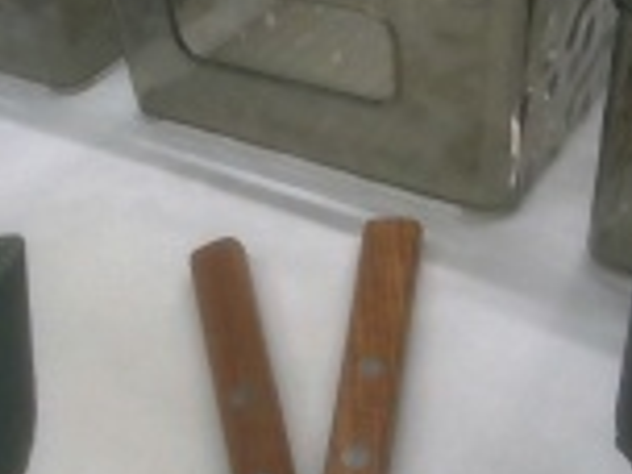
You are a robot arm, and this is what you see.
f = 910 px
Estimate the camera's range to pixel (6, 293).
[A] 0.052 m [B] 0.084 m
[B] 0.084 m
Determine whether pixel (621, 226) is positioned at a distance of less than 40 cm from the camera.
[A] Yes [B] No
[A] Yes
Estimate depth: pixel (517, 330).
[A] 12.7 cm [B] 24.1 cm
[B] 24.1 cm
